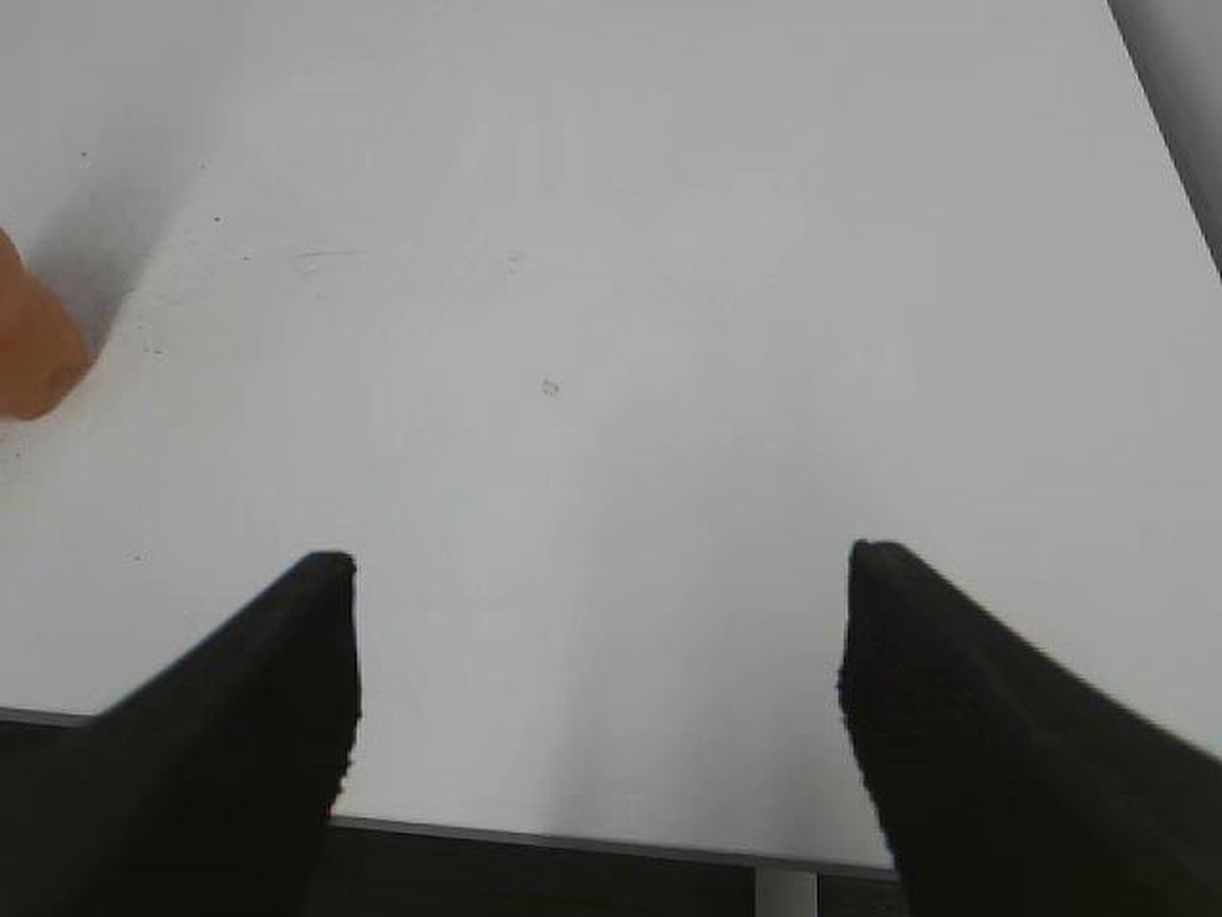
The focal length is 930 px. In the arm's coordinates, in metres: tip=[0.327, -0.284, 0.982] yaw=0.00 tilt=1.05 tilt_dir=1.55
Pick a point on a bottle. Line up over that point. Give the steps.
Bottle: at (35, 346)
Spot straight below the gripper: (573, 903)
Error right in the picture ≈ -0.223 m
Error up in the picture ≈ 0.209 m
Picture right, in the arm's axes = (cos(yaw), sin(yaw)) = (cos(0.00), sin(0.00)) = (1.000, 0.000)
Picture up, in the arm's axes = (-sin(yaw), cos(yaw)) = (0.000, 1.000)
Move = error right × picture right + error up × picture up = -0.223 × (1.000, 0.000) + 0.209 × (0.000, 1.000) = (-0.223, 0.209) m
Goal = tip + move = (0.327, -0.284) + (-0.223, 0.209) = (0.104, -0.075) m
Length of the move = √((-0.223)² + 0.209²) = 0.306 m
Lined up to begin with (within 0.02 m)? 0.306 ≥ 0.02, so no
